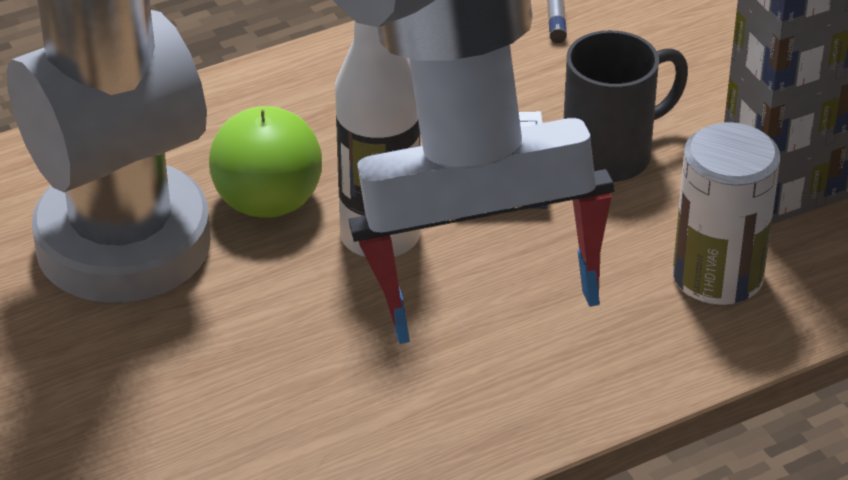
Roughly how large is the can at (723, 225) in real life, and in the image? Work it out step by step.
Actual span ~ 13.3 cm
Endpoints: (715, 304), (735, 123)
Span in pixels = sqrt((735 - 715)**2 + (304 - 123)**2) = 182 px
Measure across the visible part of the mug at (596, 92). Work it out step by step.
Actual span ~ 7.6 cm
Endpoints: (565, 77), (653, 120)
Span in pixels = sqrt((653 - 565)**2 + (120 - 77)**2) = 98 px
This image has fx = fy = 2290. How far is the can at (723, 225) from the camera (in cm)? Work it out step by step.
Distance = focal length * actual span / span in pixels = 2290 * 13.3 / 182 = 167.3 cm
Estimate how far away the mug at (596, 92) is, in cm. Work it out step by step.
Distance = focal length * actual span / span in pixels = 2290 * 7.6 / 98 = 177.6 cm
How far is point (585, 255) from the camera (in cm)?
116.9
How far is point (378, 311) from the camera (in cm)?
164.2
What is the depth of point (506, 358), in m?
1.607
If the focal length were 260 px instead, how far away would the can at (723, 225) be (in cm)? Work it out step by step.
Distance = focal length * actual span / span in pixels = 260 * 13.3 / 182 = 19.0 cm
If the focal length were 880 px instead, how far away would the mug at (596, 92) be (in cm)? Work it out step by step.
Distance = focal length * actual span / span in pixels = 880 * 7.6 / 98 = 68.2 cm
